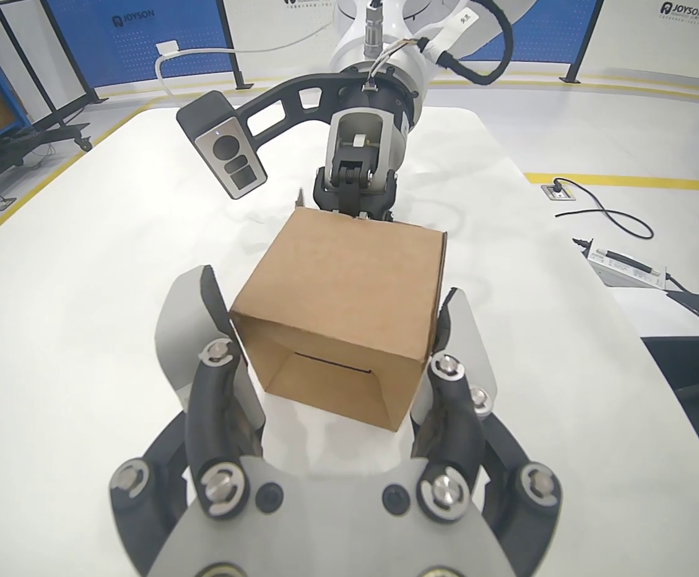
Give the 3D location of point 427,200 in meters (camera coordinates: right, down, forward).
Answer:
(0.083, -0.094, 0.319)

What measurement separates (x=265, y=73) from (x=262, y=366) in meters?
3.173

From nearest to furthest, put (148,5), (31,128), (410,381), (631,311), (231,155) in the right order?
(410,381) < (231,155) < (631,311) < (31,128) < (148,5)

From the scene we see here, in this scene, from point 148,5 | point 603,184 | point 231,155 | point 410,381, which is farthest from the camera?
point 148,5

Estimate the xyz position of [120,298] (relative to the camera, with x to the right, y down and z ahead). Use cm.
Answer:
(-18.2, 0.8, 22.2)

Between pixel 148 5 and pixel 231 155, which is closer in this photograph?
pixel 231 155

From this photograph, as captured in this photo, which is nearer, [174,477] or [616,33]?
[174,477]

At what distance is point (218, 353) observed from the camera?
8.5 centimetres

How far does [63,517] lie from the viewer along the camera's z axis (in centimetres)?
12.7

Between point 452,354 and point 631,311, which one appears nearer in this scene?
point 452,354

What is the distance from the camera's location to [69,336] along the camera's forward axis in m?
0.197

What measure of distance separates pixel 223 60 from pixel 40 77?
5.069 feet

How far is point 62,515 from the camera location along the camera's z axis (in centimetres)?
12.8

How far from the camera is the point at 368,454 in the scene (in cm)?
15.6

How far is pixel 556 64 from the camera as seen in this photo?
2455 millimetres

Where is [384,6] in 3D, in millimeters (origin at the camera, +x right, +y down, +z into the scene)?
(25, -197, 199)

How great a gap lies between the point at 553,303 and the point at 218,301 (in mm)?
239

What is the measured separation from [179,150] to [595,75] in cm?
362.7

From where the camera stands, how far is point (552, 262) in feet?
0.851

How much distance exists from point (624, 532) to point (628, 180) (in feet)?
6.367

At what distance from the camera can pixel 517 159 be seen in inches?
63.51

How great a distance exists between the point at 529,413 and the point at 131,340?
26.2 cm

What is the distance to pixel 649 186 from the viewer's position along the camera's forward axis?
4.642ft
